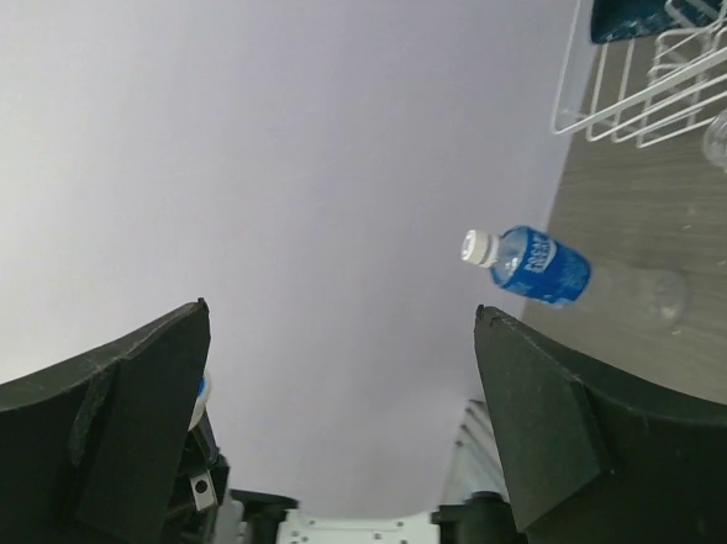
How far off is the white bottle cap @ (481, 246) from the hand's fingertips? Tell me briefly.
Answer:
11.7 inches in a straight line.
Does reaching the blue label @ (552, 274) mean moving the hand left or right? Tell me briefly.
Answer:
right
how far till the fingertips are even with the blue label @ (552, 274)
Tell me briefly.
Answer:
About 6.7 inches along the axis.
